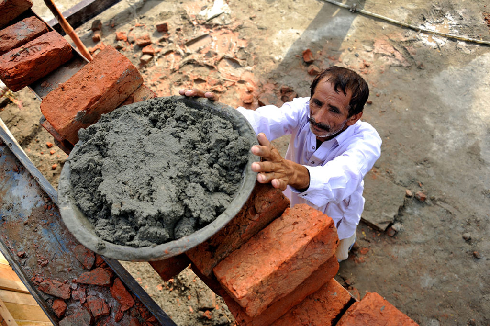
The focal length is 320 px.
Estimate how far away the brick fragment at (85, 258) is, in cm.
208.6
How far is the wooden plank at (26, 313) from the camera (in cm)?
259.2
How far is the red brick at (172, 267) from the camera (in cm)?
194.9
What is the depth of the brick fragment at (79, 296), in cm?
199.2
